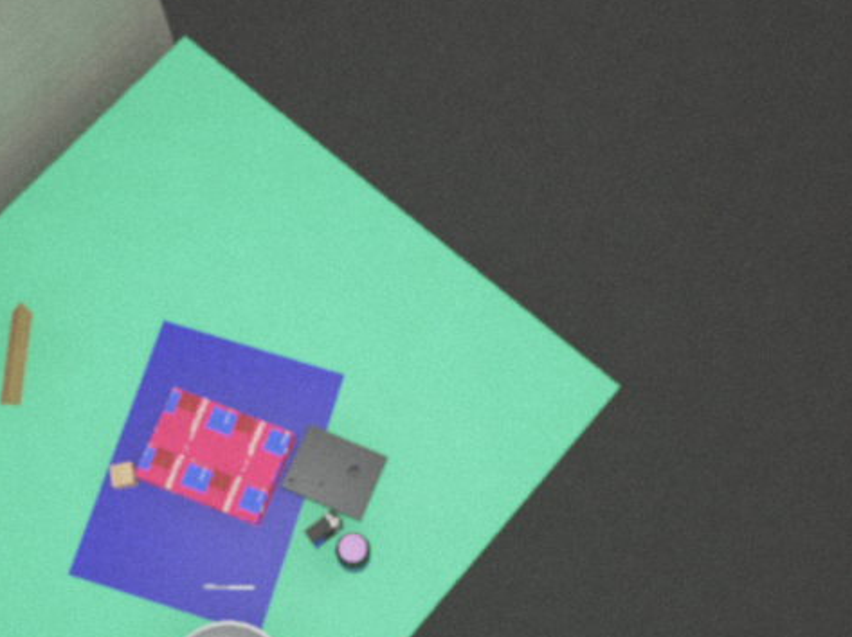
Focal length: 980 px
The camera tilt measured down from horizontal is 72°.
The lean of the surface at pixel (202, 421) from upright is 90°.
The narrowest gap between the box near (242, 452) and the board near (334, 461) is 8 millimetres.
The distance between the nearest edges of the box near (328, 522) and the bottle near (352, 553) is 14 millimetres.
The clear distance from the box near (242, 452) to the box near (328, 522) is 62 millimetres.
